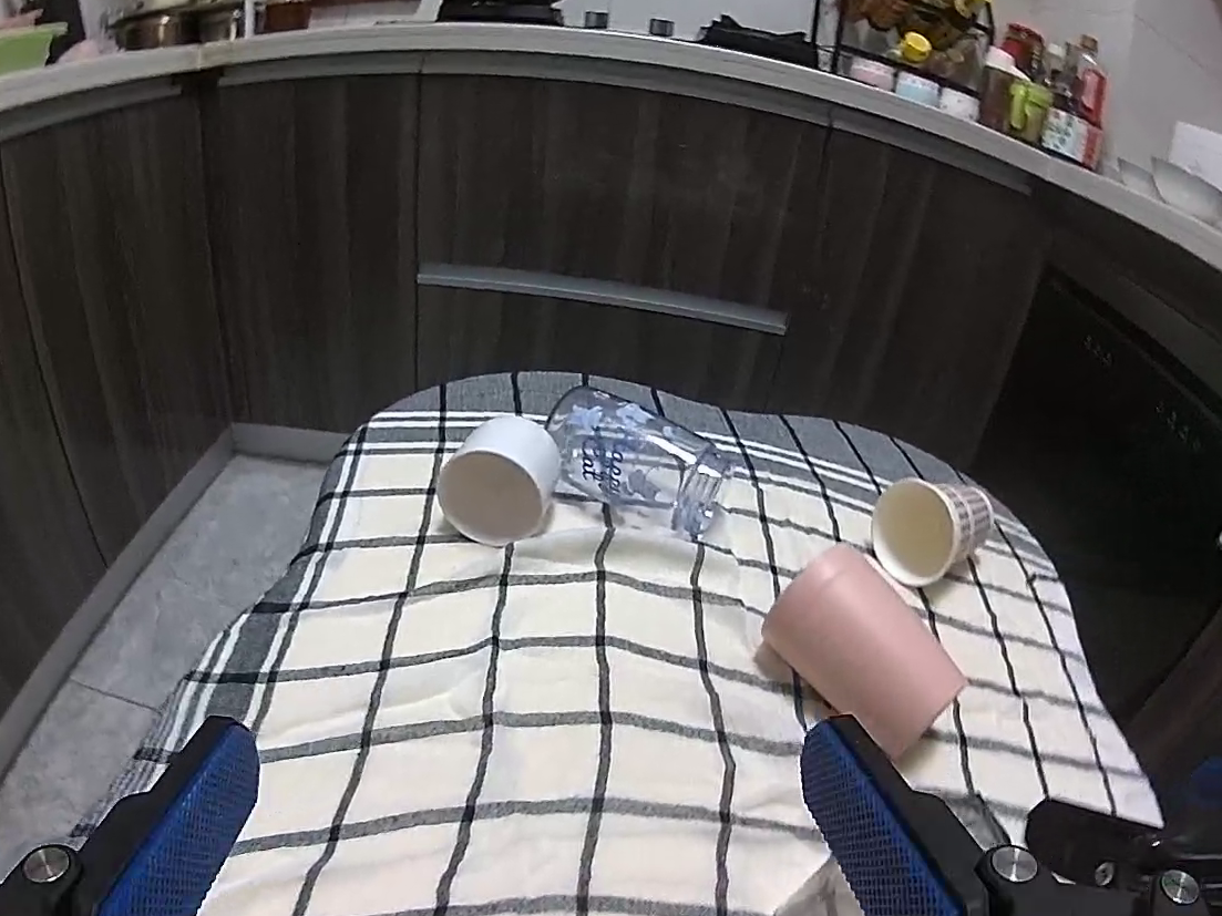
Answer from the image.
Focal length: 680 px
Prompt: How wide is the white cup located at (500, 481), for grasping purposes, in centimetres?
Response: Approx. 6.8 cm

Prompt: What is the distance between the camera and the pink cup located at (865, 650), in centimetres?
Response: Approx. 31.4 cm

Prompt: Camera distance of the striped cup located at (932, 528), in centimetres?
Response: Approx. 40.8 cm

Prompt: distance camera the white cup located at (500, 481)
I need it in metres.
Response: Approx. 0.404 m

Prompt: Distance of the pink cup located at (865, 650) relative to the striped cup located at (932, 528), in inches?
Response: Approx. 6.1 in

